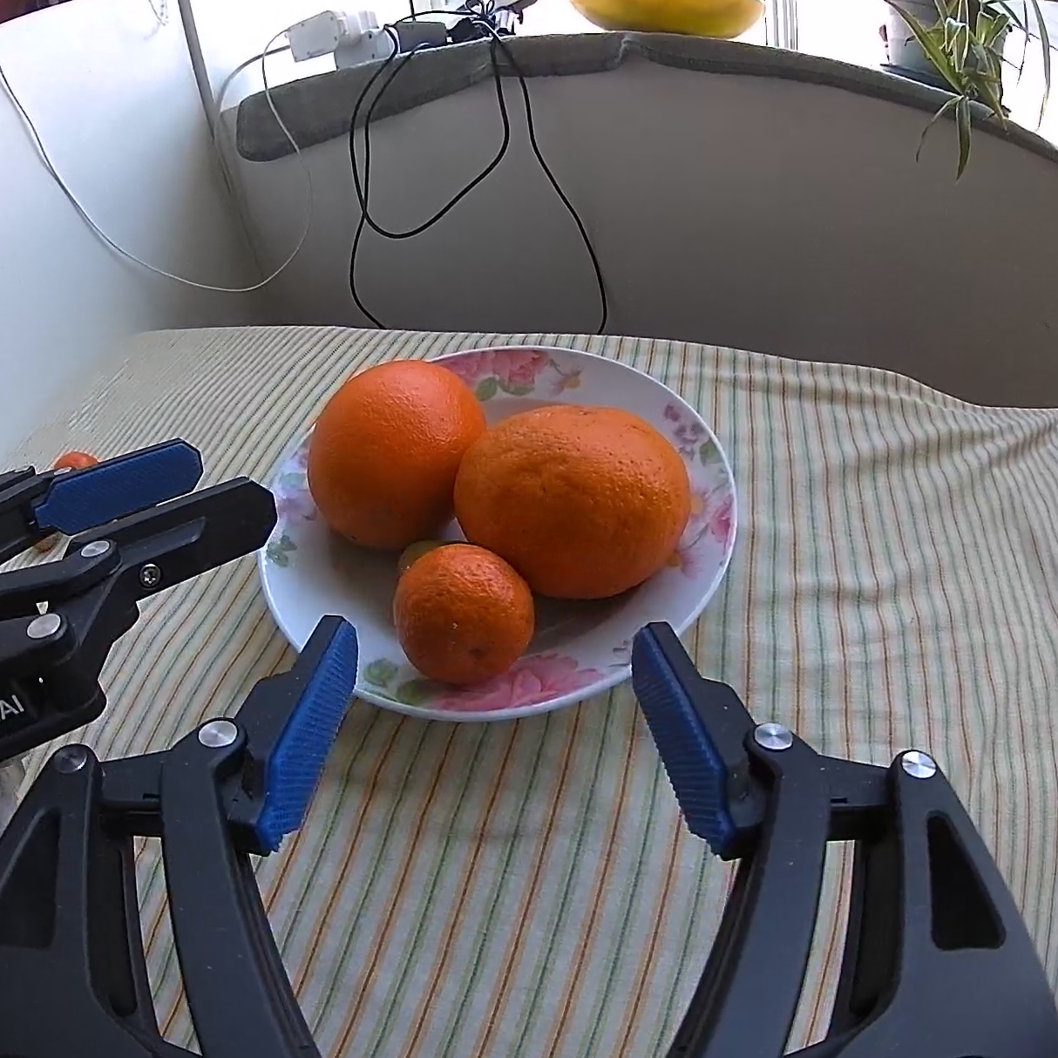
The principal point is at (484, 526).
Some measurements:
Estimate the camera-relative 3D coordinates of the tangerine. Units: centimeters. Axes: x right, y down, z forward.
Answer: (-0.6, 3.0, 13.1)
